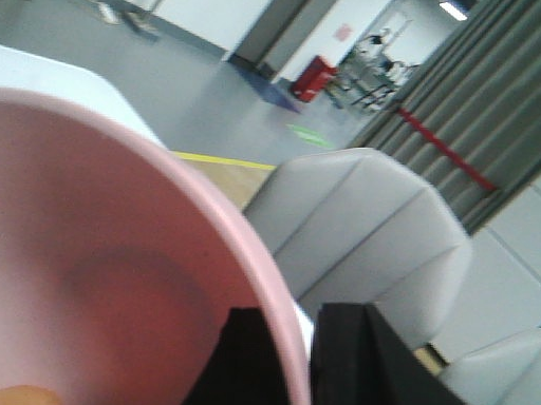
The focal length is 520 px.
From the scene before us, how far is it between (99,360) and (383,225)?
1.034 meters

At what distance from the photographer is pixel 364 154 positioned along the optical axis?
3.823ft

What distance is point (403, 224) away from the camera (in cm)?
113.1

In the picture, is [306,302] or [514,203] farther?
[514,203]

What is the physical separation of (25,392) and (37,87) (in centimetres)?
57.8

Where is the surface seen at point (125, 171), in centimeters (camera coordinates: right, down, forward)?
(-3.6, -0.8, 13.2)

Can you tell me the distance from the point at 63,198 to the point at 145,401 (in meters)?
0.066

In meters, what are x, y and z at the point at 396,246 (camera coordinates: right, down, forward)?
(0.273, 0.095, 1.115)

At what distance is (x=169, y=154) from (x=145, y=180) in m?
0.027

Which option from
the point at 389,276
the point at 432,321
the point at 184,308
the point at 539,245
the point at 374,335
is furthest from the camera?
the point at 539,245

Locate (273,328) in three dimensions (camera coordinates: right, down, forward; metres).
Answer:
(0.001, 0.023, 0.096)

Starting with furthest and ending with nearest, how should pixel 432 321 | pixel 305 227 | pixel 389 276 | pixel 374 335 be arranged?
pixel 305 227, pixel 389 276, pixel 432 321, pixel 374 335

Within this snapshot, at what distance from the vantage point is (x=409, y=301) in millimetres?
1025

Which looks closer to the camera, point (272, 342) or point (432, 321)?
point (272, 342)

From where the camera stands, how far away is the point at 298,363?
9.3cm

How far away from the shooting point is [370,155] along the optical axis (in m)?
1.167

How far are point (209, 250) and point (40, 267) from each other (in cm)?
5.4

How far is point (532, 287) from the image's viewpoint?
2659 millimetres

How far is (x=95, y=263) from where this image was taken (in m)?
0.158

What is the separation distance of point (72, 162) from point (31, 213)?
0.026 metres

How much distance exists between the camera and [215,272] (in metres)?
0.144

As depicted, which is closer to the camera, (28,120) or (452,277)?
(28,120)

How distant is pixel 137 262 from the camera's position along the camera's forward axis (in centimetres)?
15.5
